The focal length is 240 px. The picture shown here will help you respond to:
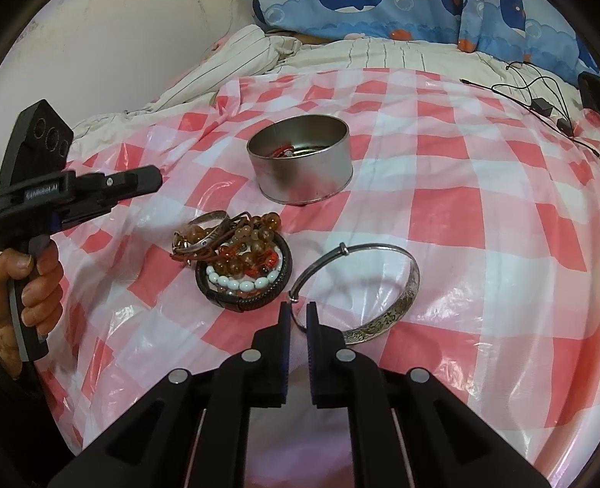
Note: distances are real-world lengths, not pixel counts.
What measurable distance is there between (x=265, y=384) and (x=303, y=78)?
0.566m

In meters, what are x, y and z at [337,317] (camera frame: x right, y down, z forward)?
(0.022, 0.043, 0.132)

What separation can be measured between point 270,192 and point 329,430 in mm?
194

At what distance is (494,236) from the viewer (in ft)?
0.399

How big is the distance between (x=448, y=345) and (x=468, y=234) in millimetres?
77

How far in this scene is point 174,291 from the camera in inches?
6.66

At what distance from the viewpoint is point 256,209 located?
21.8 centimetres

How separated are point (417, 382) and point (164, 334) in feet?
0.541

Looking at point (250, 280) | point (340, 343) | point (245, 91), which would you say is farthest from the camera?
point (245, 91)

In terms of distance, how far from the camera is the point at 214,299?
15.8cm

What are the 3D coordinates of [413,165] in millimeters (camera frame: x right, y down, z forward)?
(105, -74, 194)

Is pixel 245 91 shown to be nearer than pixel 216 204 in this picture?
No

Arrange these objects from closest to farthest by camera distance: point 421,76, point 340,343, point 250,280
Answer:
point 340,343 < point 250,280 < point 421,76

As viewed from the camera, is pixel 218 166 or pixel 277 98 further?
pixel 277 98

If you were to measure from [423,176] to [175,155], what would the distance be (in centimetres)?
32.9

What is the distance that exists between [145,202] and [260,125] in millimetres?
195

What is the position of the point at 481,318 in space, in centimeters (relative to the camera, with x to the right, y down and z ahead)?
(10.4, 4.1, 10.0)

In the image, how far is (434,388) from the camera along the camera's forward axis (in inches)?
2.23

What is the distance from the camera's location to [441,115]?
0.248 meters

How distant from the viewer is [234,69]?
0.562 meters

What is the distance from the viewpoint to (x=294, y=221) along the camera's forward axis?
0.196 meters

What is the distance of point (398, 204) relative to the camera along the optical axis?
0.168m
